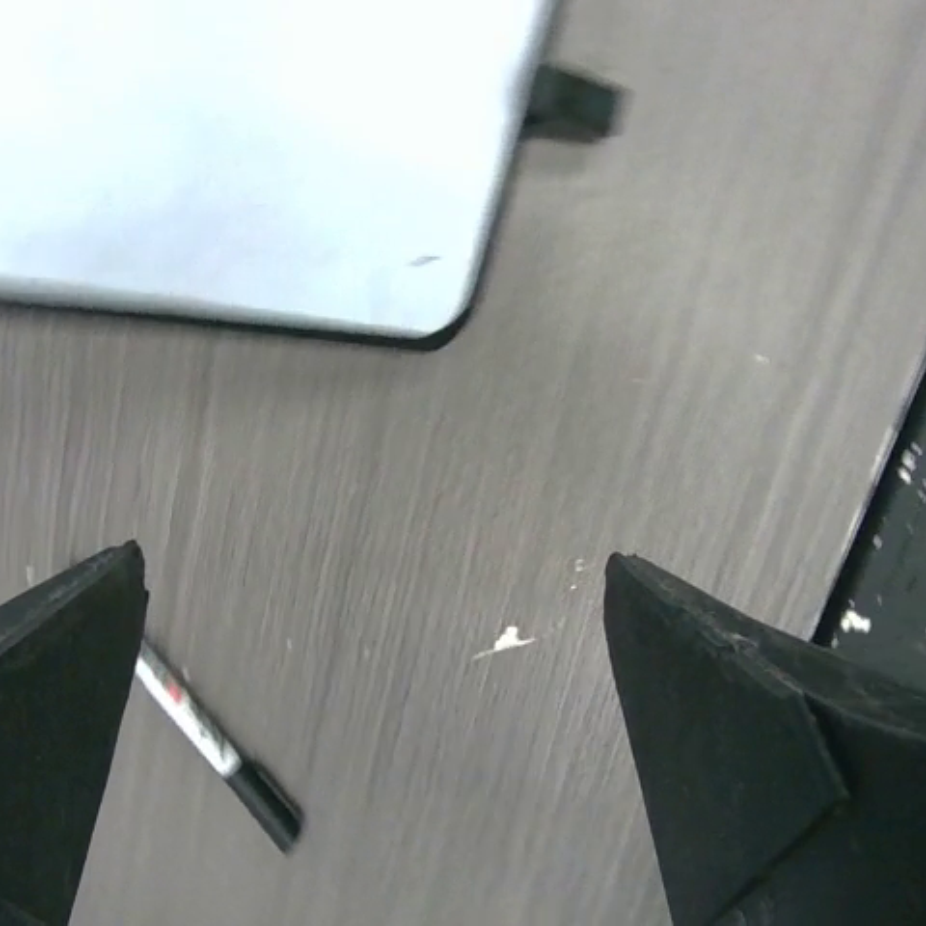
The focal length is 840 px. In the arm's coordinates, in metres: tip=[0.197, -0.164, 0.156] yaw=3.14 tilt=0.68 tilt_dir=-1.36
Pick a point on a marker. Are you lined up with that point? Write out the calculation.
Marker: pixel (274, 811)
Spot straight below the gripper: (450, 433)
Error right in the picture ≈ -0.068 m
Error up in the picture ≈ -0.153 m
Picture right, in the arm's axes = (cos(yaw), sin(yaw)) = (cos(3.14), sin(3.14)) = (-1.000, 0.002)
Picture up, in the arm's axes = (-sin(yaw), cos(yaw)) = (-0.002, -1.000)
Move = error right × picture right + error up × picture up = -0.068 × (-1.000, 0.002) + (-0.153) × (-0.002, -1.000) = (0.068, 0.153) m
Target = tip + move = (0.197, -0.164) + (0.068, 0.153) = (0.265, -0.011) m
Length of the move = √(0.068² + 0.153²) = 0.167 m
Lined up (within 0.02 m)? 0.167 ≥ 0.02, so no
